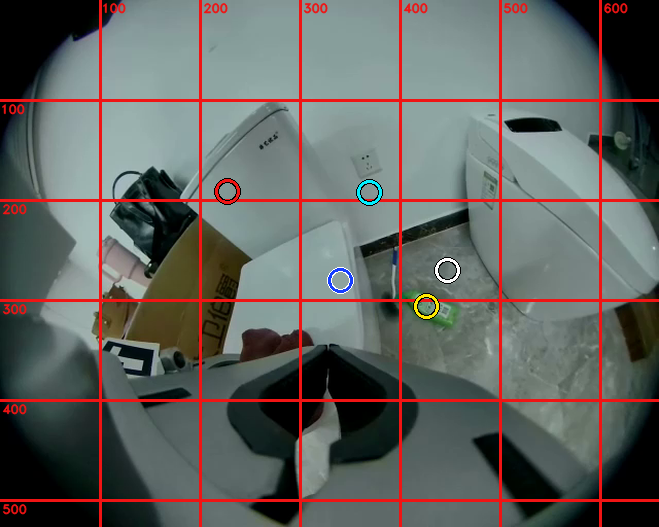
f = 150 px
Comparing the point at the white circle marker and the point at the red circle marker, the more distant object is the point at the white circle marker.
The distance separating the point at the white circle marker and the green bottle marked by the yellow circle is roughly 208 millimetres.
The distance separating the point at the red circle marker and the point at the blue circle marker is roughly 342 millimetres.
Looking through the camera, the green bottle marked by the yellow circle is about 508 millimetres away.
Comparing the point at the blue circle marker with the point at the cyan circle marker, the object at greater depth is the point at the cyan circle marker.
